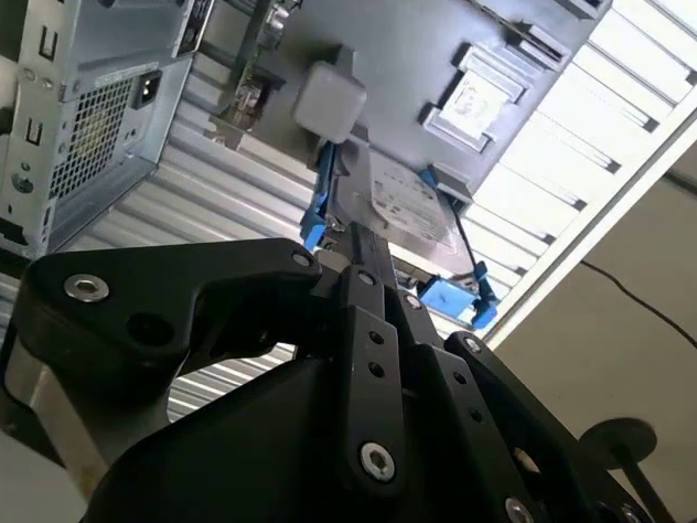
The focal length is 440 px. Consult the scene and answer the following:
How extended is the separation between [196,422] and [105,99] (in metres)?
0.242

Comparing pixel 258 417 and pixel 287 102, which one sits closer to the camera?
pixel 258 417

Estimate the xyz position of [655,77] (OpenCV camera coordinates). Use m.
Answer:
(0.232, -0.139, 0.325)

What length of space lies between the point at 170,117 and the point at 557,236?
346 millimetres

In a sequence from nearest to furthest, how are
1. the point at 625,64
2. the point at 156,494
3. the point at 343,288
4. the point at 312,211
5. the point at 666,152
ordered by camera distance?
the point at 156,494 → the point at 343,288 → the point at 312,211 → the point at 625,64 → the point at 666,152

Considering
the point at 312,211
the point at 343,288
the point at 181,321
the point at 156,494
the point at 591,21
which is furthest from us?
the point at 591,21

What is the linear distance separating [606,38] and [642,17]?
0.082 ft

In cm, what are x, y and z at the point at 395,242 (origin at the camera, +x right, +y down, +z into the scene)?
(2.5, -1.0, 23.7)

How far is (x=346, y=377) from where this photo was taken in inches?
2.98

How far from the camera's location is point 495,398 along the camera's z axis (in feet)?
0.335

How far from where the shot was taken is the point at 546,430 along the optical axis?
91 mm

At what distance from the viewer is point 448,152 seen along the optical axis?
0.347 meters

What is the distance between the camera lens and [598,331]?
151.1cm

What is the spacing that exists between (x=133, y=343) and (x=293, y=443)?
0.029 m

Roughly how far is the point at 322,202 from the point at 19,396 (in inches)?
6.84

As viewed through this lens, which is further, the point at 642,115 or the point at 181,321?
the point at 642,115

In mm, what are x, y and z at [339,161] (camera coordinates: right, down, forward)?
(-6, -65, 285)

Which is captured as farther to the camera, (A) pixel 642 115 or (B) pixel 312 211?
(A) pixel 642 115

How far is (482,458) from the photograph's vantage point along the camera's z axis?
0.231ft

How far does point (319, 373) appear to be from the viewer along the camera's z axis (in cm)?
8.5

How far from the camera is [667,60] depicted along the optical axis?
0.319 m

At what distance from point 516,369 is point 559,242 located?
4.406ft

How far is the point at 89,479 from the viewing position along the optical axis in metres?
0.062
